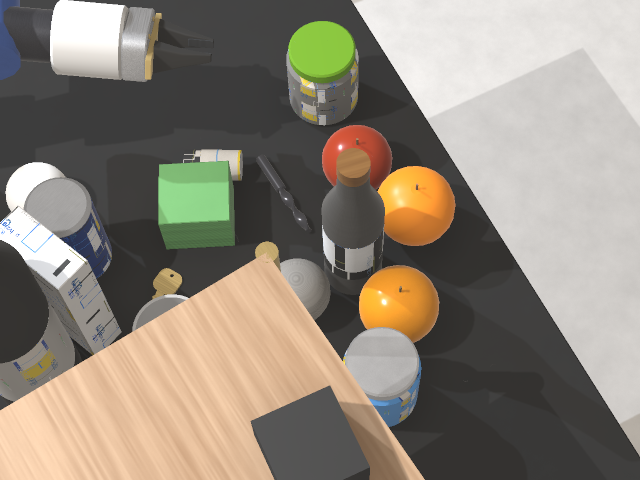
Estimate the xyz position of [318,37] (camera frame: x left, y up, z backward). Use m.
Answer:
(0.002, 0.212, -1.295)

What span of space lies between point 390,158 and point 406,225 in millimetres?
88

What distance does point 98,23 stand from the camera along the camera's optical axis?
3.923 feet

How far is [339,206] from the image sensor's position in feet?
3.71

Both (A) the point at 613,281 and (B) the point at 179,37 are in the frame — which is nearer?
(B) the point at 179,37

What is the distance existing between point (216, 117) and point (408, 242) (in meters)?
0.27

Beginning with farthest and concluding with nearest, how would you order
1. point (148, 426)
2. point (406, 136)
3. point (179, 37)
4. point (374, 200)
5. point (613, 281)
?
1. point (613, 281)
2. point (406, 136)
3. point (179, 37)
4. point (374, 200)
5. point (148, 426)

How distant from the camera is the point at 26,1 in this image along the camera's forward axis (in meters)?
1.45

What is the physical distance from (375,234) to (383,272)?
67 millimetres

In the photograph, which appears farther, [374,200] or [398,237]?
[398,237]

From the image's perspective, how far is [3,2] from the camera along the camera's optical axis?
1.21 metres

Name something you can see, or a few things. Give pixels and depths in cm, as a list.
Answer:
- bottle (352, 225): 114.3 cm
- box (63, 281): 109.5 cm

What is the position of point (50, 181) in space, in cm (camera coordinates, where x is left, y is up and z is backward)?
(26.3, 5.7, -120.6)

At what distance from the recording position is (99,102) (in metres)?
1.39

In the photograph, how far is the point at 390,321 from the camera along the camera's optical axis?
119.9 centimetres

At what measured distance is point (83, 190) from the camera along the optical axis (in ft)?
3.94

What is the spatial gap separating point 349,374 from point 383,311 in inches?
11.19

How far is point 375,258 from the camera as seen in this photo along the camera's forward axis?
3.999 feet
